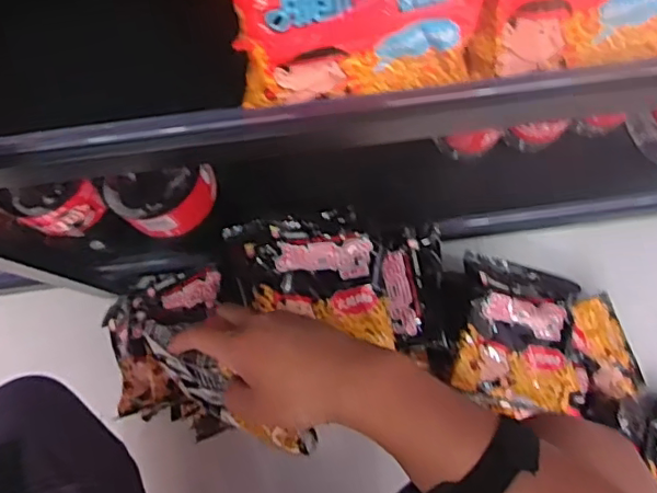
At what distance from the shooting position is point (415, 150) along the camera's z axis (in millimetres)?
811

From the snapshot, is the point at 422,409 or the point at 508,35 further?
the point at 422,409

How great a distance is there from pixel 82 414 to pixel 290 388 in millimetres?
294

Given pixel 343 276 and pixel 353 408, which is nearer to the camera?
pixel 353 408

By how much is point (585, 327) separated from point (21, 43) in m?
0.771

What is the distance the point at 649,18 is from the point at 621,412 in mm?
617

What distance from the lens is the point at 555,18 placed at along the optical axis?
333 millimetres

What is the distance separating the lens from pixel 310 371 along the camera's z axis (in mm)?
401

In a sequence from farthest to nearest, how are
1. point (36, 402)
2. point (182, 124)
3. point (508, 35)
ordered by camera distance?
point (36, 402)
point (182, 124)
point (508, 35)

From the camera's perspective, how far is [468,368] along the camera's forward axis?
706 mm

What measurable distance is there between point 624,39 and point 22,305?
942 mm

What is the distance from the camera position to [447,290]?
728mm

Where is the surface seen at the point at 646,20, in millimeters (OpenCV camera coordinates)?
(183, -130, 338)

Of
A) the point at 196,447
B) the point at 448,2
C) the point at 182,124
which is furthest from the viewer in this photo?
the point at 196,447

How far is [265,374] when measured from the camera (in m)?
0.415

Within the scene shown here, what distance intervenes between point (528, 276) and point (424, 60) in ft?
1.543

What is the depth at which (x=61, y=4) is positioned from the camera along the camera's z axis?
452 mm

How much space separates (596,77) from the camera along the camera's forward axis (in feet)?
1.263

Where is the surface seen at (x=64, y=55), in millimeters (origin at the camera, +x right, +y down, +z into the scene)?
(-210, -152, 465)

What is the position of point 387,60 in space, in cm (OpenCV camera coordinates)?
(3.3, -10.4, 33.1)

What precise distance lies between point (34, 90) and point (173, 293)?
326 mm

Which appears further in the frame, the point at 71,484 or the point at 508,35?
the point at 71,484

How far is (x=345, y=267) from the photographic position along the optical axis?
2.069ft
